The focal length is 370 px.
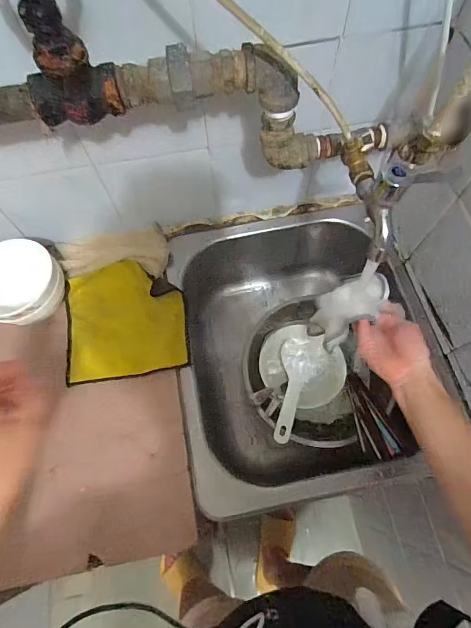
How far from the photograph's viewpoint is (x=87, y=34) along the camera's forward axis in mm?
322

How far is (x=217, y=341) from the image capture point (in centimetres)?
68.3

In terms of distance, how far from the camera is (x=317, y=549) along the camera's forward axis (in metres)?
1.04

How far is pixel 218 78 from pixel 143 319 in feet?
1.06

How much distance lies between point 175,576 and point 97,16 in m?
1.20

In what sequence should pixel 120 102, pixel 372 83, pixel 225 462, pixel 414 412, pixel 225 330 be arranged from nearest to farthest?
pixel 120 102, pixel 414 412, pixel 372 83, pixel 225 462, pixel 225 330

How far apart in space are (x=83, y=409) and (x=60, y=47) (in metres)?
0.40

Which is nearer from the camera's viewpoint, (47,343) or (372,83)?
(372,83)

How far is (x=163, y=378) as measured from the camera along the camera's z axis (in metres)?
0.51

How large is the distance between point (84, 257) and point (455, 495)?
55.3 cm

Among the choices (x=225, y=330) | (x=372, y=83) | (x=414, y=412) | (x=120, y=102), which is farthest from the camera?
(x=225, y=330)

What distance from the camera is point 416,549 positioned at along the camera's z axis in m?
0.74

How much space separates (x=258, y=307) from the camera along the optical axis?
70.8 centimetres

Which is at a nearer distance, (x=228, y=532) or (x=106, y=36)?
(x=106, y=36)

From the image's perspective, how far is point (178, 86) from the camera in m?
0.30

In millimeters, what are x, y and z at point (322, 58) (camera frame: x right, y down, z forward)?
(95, -279, 399)

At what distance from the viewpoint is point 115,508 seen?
44.9 cm

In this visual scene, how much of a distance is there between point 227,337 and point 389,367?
0.33 metres

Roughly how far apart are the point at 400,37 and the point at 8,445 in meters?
0.55

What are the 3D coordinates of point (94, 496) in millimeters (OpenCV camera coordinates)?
(-176, 226, 454)

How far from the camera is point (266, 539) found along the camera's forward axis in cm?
105.1

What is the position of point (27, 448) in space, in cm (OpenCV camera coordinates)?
(-18.2, 11.7, 31.8)

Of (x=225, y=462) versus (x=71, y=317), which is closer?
(x=71, y=317)
